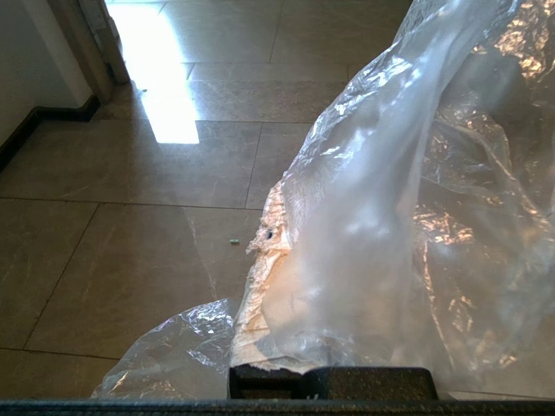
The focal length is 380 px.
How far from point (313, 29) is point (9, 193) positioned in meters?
1.335

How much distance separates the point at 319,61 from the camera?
1485mm

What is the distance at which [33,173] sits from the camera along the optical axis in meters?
1.133

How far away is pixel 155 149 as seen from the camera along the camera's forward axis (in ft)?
3.864

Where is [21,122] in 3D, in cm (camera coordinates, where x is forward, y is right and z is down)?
(122.2, -83.5, -27.8)

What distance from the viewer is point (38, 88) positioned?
123.0 cm

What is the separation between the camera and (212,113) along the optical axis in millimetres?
1290

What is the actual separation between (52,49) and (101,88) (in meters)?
0.207

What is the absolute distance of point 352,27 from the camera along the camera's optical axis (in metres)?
1.678

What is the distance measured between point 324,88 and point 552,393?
107.5cm

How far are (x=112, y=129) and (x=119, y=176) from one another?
243 millimetres

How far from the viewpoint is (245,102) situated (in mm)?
1318

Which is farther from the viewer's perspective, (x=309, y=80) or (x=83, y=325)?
(x=309, y=80)

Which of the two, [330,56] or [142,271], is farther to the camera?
[330,56]

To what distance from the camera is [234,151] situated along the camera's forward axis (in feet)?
3.781

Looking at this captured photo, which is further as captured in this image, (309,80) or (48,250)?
(309,80)

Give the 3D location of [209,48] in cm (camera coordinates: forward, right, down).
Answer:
(159.0, -28.8, -67.0)

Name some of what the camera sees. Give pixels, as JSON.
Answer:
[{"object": "trash bag", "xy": [428, 191]}]
